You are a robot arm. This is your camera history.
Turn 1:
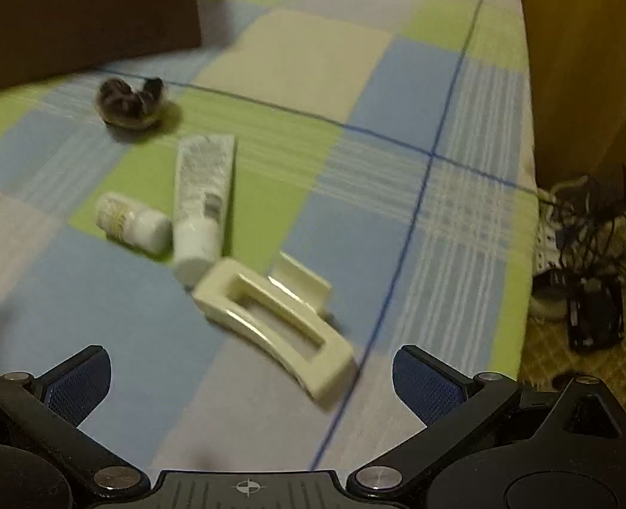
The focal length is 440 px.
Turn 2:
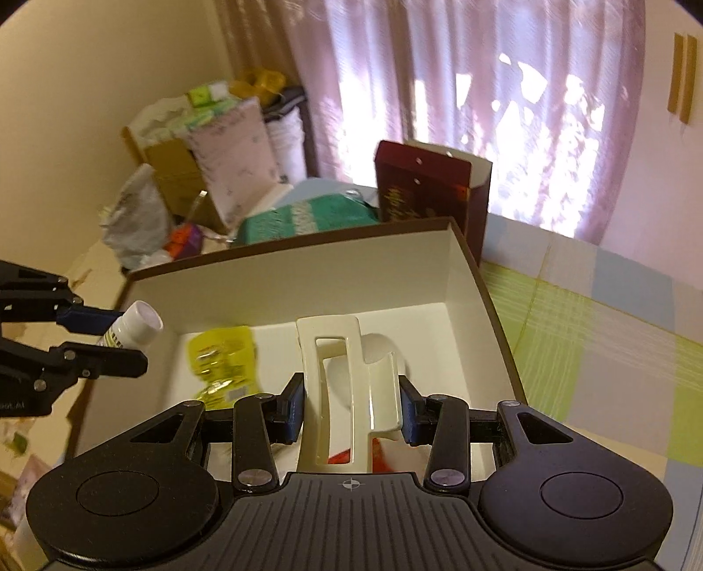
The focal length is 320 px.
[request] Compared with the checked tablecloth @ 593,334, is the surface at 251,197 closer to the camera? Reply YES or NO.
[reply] NO.
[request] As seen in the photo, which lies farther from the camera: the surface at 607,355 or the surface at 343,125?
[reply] The surface at 343,125.
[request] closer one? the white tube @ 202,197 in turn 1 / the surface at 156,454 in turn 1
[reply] The surface at 156,454 in turn 1.
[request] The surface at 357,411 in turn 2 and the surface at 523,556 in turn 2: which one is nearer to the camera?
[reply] The surface at 523,556 in turn 2.
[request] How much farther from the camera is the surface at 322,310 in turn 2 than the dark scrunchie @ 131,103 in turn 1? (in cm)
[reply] 5.1 centimeters.
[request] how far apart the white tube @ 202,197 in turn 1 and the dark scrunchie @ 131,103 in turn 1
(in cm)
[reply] 11.7 centimeters.
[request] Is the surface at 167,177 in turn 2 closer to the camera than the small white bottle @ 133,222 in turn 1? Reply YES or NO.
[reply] NO.
